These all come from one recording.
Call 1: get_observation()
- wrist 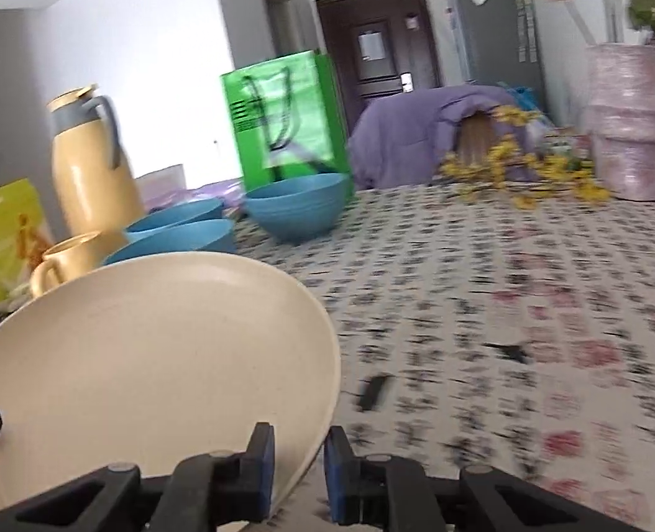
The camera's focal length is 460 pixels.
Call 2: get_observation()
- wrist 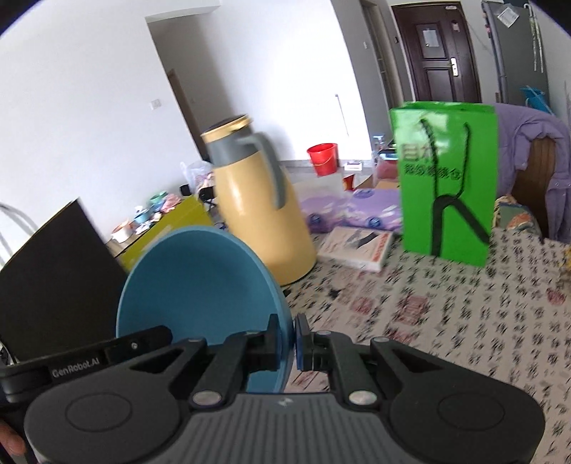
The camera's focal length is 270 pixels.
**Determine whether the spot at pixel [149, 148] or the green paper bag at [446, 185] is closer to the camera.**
The green paper bag at [446, 185]

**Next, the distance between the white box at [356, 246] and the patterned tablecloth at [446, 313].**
~0.22 metres

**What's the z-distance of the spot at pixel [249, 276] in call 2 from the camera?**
~0.17 metres

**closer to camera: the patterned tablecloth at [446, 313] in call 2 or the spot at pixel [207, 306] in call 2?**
The spot at pixel [207, 306] in call 2

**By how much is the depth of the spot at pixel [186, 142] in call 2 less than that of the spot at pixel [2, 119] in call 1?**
0.98 metres

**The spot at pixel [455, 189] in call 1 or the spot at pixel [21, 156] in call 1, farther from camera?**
The spot at pixel [21, 156] in call 1

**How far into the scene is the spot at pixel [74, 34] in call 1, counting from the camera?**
~2.99 metres

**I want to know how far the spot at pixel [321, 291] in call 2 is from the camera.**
~0.48 metres

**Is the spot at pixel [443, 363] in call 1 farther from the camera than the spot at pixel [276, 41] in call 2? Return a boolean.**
False

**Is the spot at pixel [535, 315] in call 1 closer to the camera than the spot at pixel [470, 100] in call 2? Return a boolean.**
True

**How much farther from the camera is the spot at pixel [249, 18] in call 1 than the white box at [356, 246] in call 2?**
2.64 metres

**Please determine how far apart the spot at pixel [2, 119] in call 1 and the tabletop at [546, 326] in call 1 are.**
~4.74 metres

